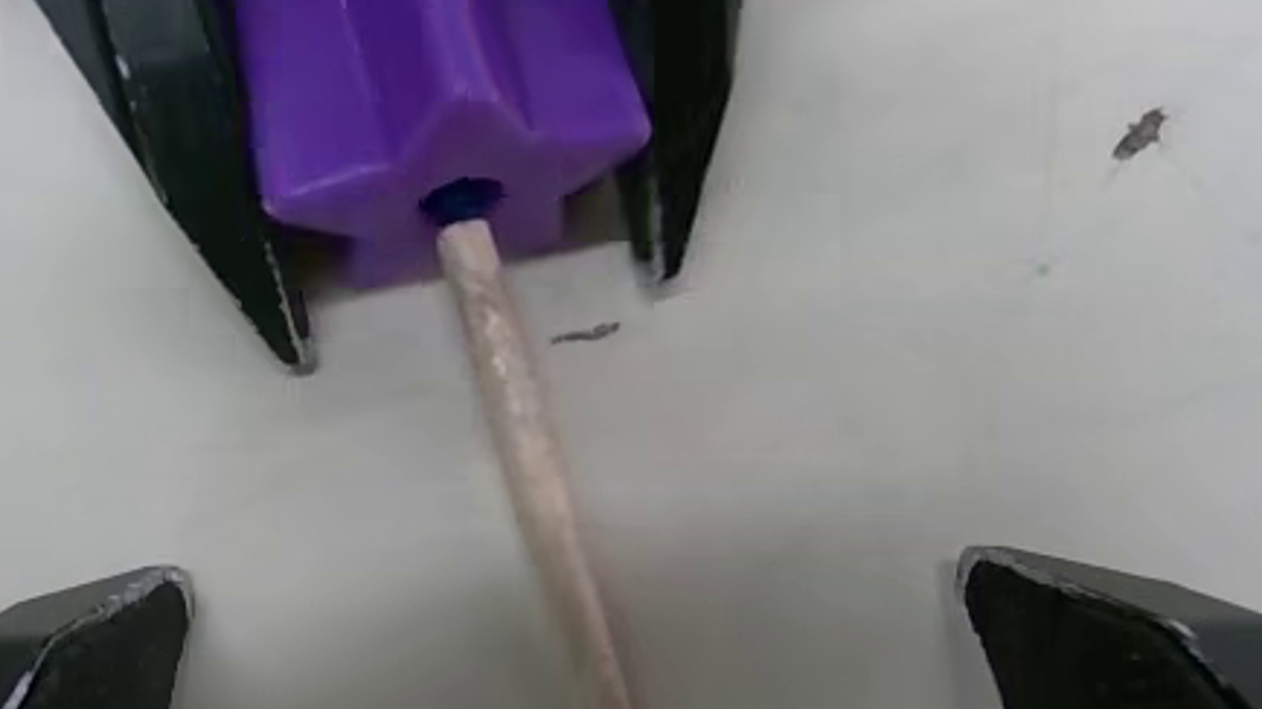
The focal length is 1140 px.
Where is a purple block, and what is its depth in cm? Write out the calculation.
Pixel: (425, 39)
Edges: (249, 78), (605, 3)
Size in the image = sqrt((605 - 249)^2 + (78 - 3)^2) = 364 px
Actual size: about 3.0 cm
Depth = focal length * actual size / size in the image = 1140 * 3.0 / 364 = 9.4 cm
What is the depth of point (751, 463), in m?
0.11
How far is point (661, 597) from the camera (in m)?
0.10
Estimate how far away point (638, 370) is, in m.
0.11
